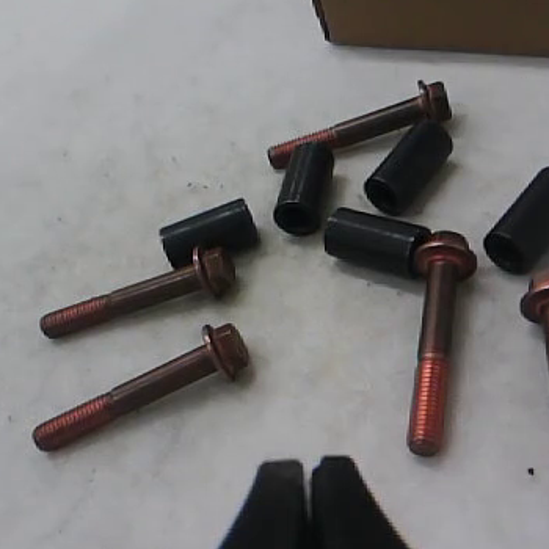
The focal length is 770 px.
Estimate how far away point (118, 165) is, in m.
0.345
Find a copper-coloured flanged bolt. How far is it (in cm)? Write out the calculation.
Pixel: (210, 272)
Edges: (50, 312), (232, 266)
Apparent size = √((232 − 50)² + (312 − 266)²) = 188 px
Physical size ≈ 6.9 cm
Depth = focal length × physical size / apparent size = 770 × 6.9 / 188 = 28.3 cm
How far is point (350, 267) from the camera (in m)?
0.269
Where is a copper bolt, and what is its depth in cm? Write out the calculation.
Pixel: (430, 105)
Edges: (270, 148), (446, 96)
Apparent size = √((446 − 270)² + (148 − 96)²) = 184 px
Physical size ≈ 7.1 cm
Depth = focal length × physical size / apparent size = 770 × 7.1 / 184 = 29.7 cm
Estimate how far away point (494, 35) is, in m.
0.320
